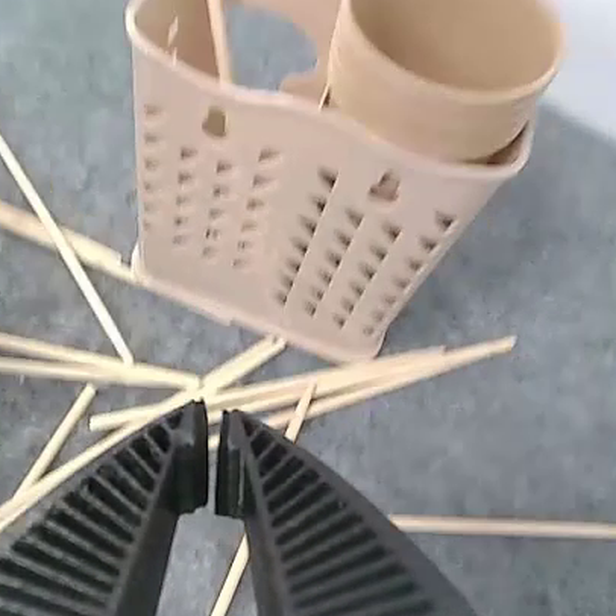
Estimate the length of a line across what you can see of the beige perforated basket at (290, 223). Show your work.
True size ~ 14.5 cm
Opposite edges: (131, 39), (428, 273)
Size in pixels = sqrt((428 - 131)**2 + (273 - 39)**2) = 378 px
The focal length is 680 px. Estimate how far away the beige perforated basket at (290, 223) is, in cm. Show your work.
Distance = focal length * true size / size in pixels = 680 * 14.5 / 378 = 26.1 cm
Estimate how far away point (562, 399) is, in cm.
38.3
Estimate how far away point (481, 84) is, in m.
0.271
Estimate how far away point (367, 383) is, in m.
0.369
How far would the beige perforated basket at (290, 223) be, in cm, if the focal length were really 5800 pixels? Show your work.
Distance = focal length * true size / size in pixels = 5800 * 14.5 / 378 = 222.5 cm
